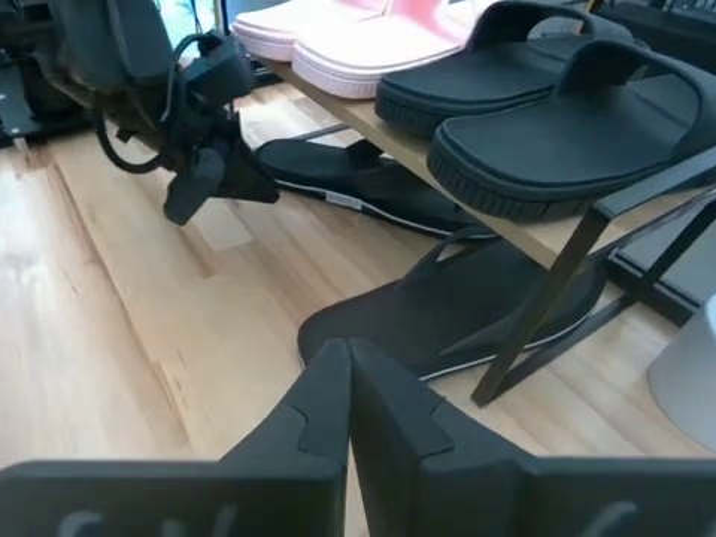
The camera is separated from the point at x=610, y=103 by 33 cm.
The Euclidean distance from the point at x=527, y=173 to the point at x=376, y=269 measures 21 cm.
The camera sees the point at x=14, y=185 at a depth of 49 cm.
Seen from the camera, the point at x=126, y=476 lies at a depth of 3 cm.
When the point at x=674, y=355 and the point at x=527, y=173 are compared by distance to the camera, the closer is the point at x=527, y=173.
